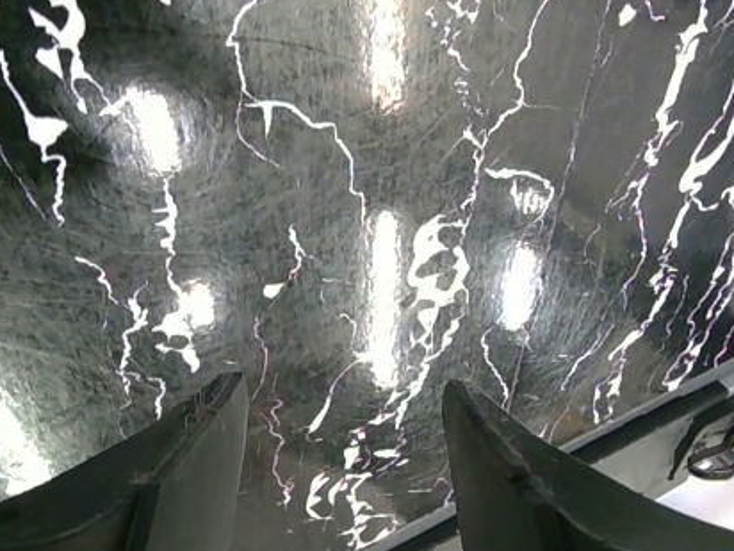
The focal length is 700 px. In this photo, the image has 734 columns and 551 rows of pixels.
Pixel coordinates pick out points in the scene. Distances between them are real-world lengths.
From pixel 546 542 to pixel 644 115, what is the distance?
8.22 inches

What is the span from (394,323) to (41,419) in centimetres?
12.0

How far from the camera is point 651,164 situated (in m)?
0.27

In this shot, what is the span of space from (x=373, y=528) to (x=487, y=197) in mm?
195

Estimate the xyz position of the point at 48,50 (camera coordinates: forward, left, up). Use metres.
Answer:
(0.140, 0.065, 0.046)

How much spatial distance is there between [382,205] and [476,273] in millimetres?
61

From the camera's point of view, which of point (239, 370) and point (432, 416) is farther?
point (432, 416)

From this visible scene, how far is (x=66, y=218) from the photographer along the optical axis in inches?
6.45

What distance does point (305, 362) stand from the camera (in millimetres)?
240

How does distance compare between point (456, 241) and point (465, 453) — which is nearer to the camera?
point (465, 453)

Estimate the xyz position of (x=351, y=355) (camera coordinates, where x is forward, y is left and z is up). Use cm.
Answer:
(25.1, 0.6, -2.9)

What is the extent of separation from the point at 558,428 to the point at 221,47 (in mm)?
297

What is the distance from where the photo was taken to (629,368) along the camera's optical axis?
0.38m

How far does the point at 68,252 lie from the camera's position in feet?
0.56

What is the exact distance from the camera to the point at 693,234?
32.1 cm

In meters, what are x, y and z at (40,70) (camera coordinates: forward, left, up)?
(0.142, 0.067, 0.042)

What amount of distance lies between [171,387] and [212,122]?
90 millimetres

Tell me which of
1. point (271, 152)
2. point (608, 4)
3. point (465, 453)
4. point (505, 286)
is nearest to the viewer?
point (465, 453)

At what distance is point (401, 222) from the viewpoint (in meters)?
0.22

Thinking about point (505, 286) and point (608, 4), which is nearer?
point (608, 4)

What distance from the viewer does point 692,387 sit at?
0.45 meters

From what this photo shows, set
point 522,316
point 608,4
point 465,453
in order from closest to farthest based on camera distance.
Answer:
point 465,453 < point 608,4 < point 522,316

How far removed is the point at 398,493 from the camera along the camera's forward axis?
33.5cm
